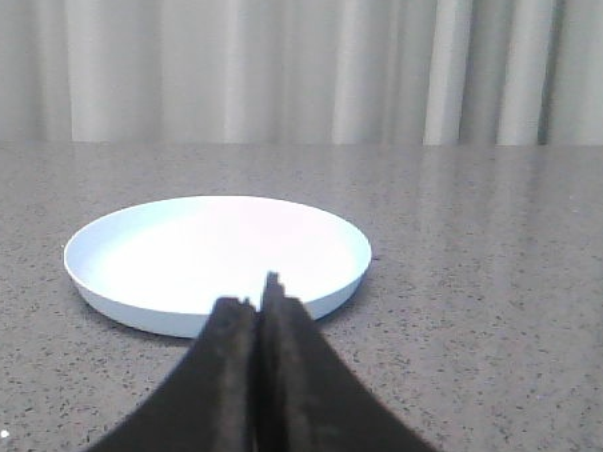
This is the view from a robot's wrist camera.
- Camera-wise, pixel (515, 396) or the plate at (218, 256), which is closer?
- pixel (515, 396)
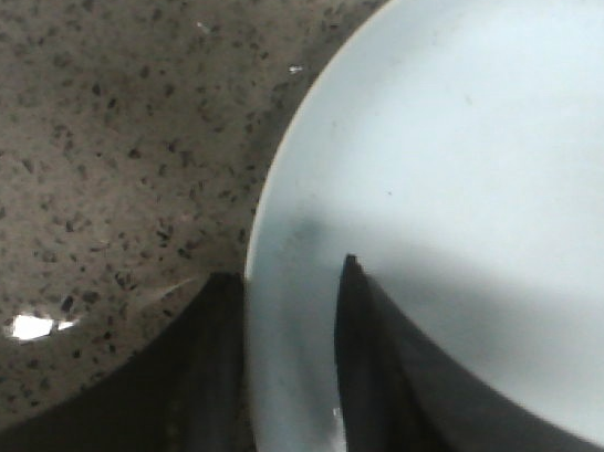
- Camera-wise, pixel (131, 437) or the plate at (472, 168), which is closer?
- pixel (131, 437)
